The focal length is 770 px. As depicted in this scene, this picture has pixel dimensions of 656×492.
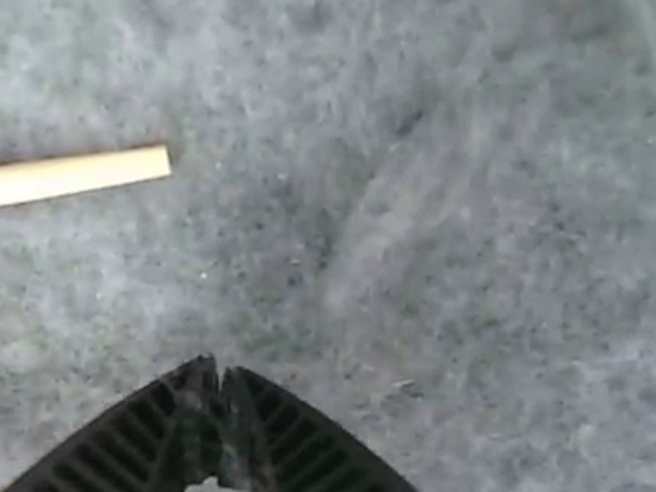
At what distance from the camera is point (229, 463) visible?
113mm

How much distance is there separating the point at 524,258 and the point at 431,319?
0.017 metres

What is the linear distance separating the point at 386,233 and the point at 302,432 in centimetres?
3.5

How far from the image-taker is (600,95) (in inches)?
4.75

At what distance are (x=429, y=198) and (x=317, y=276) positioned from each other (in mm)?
21

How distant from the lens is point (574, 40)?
0.389ft

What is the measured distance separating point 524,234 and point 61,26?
3.04 inches

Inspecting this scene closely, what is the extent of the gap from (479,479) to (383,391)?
0.023 meters

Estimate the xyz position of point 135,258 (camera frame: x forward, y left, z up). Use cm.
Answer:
(12.2, 3.1, -0.2)

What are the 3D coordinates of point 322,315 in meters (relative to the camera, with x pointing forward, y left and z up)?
(0.125, 0.001, -0.011)

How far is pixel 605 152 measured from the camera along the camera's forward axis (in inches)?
4.83

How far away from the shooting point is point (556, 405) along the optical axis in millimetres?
131

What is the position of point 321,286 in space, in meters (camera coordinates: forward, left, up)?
(0.124, 0.001, -0.007)

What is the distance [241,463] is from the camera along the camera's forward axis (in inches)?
4.36

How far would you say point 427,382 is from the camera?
0.423 ft

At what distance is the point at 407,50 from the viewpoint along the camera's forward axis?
4.63 inches

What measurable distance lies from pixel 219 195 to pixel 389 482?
0.050m

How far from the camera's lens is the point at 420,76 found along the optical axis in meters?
0.119
